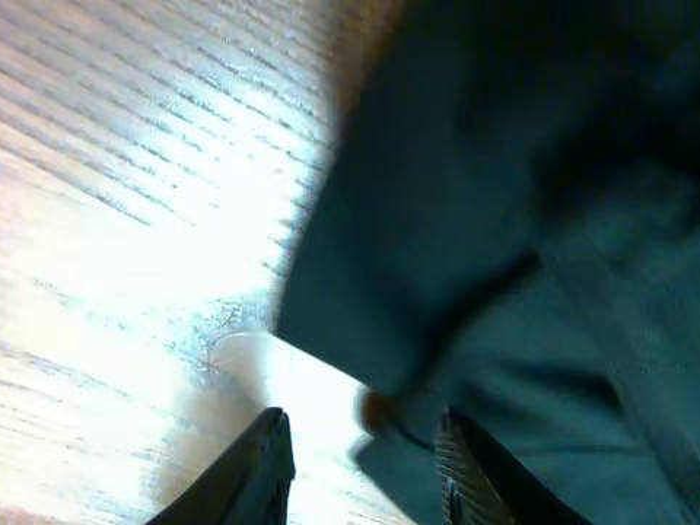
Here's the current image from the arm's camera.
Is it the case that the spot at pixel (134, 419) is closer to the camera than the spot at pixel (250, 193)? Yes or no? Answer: No
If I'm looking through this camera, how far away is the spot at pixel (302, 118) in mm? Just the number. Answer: 132
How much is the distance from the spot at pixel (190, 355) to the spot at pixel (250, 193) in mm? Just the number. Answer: 67
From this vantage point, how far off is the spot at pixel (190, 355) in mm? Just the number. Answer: 172
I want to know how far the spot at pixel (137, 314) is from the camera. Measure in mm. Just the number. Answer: 164
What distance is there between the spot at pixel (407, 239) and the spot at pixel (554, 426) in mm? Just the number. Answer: 91
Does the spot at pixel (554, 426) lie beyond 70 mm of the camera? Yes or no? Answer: Yes
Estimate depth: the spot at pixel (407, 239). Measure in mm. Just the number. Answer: 149
